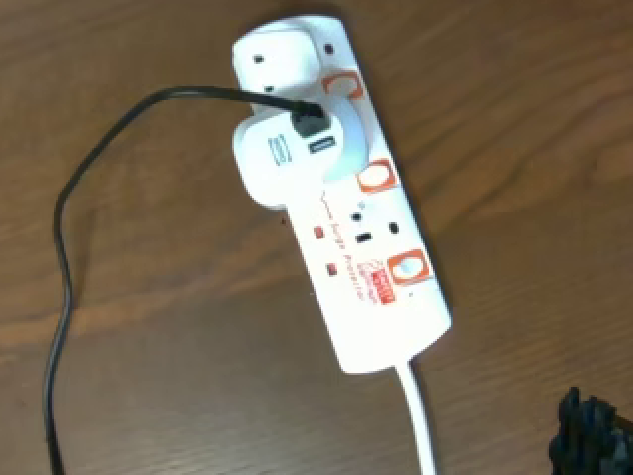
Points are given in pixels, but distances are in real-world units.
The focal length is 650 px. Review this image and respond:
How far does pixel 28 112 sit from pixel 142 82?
8.1 centimetres

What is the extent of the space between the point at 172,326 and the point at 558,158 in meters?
0.245

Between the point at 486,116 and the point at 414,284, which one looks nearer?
the point at 414,284

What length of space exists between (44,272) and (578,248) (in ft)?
1.049

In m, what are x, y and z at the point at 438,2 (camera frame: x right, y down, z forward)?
(0.070, -0.139, 0.404)

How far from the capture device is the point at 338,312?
1.200ft

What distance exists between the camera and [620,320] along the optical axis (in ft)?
1.252

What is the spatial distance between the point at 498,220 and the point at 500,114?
0.062m

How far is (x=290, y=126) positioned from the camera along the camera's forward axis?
1.114 ft

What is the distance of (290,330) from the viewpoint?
1.277 feet

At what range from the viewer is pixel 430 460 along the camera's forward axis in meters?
0.377

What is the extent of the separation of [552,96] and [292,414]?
23.7 cm

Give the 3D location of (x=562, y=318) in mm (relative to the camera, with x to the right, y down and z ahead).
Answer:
(133, 45, 384)

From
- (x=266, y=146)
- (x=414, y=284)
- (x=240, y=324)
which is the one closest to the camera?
(x=266, y=146)

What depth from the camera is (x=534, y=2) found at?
15.84 inches

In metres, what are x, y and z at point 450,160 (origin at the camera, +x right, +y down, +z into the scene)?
(0.076, -0.045, 0.397)

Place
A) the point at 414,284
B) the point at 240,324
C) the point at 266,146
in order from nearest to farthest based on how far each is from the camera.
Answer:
the point at 266,146 < the point at 414,284 < the point at 240,324

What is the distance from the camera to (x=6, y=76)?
41.2cm

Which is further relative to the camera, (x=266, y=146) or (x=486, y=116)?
(x=486, y=116)

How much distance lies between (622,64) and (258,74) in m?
0.205

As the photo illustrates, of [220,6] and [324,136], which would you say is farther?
[220,6]

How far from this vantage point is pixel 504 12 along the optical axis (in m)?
0.402

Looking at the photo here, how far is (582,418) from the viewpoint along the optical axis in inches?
3.73
